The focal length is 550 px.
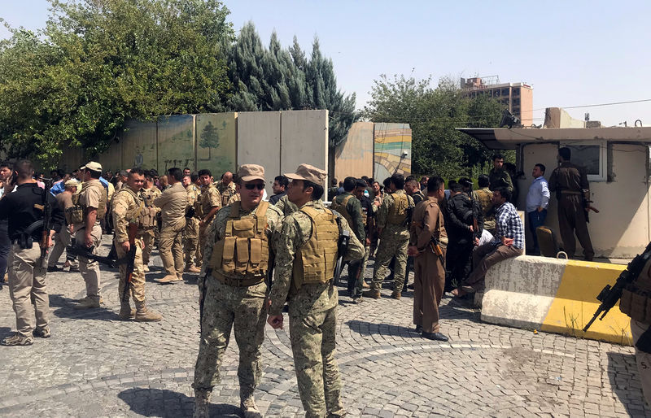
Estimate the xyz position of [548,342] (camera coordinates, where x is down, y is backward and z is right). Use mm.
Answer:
(1513, -6238, 2525)

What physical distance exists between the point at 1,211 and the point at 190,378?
2.82m

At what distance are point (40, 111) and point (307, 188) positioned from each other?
1817cm

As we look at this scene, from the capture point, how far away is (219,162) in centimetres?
1923

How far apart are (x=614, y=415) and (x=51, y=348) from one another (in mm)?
5387

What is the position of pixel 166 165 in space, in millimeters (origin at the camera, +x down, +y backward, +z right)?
(-1582, -20047, -5779)

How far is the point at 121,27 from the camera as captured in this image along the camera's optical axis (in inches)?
823

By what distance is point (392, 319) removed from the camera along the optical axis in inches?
286

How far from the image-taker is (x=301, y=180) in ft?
13.9

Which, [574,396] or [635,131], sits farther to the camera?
[635,131]

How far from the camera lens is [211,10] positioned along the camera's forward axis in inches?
966

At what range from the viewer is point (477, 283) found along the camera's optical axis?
7.73m

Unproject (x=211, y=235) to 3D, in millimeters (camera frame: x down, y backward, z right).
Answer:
(205, -4273, -879)

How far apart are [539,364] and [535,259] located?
1826 millimetres

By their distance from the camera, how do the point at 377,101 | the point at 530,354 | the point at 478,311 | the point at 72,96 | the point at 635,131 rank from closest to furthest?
1. the point at 530,354
2. the point at 478,311
3. the point at 635,131
4. the point at 72,96
5. the point at 377,101

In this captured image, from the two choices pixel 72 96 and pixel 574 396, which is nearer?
pixel 574 396

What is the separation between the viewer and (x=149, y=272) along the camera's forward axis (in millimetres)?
10188

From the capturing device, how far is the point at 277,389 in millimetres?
4867

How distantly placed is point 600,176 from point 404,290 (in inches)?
176

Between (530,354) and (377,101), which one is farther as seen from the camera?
(377,101)

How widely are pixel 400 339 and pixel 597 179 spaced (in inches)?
242

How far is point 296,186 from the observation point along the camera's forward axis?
13.9 ft

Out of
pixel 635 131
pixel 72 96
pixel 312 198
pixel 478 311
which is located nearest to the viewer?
pixel 312 198
